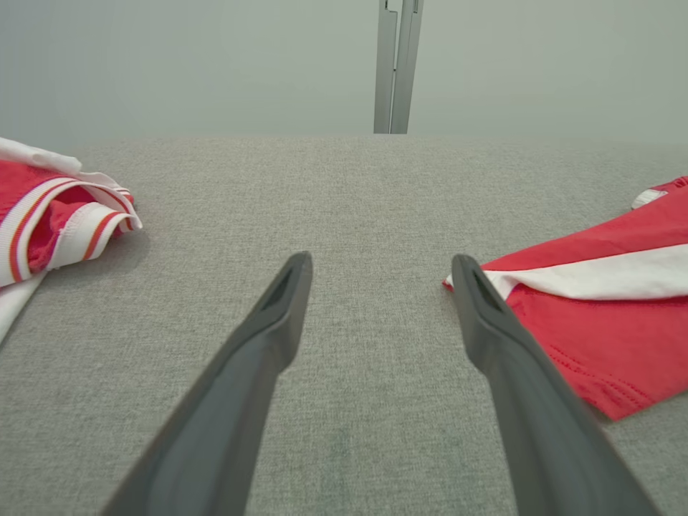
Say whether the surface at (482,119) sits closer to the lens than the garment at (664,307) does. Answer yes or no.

No.

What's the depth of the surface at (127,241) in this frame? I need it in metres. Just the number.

0.250

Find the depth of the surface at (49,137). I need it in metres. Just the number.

0.720

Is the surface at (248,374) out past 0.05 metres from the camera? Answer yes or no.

Yes.

